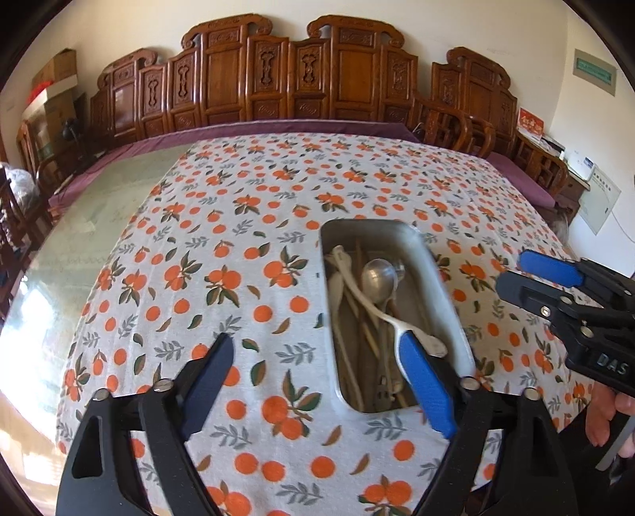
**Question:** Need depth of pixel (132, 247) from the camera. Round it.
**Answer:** about 31 centimetres

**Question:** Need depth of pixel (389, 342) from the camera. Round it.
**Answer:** about 24 centimetres

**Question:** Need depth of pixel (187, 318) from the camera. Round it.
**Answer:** about 24 centimetres

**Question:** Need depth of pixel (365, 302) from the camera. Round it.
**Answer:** about 25 centimetres

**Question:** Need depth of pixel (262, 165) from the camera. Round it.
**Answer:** about 48 centimetres

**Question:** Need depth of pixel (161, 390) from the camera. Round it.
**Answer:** about 6 centimetres

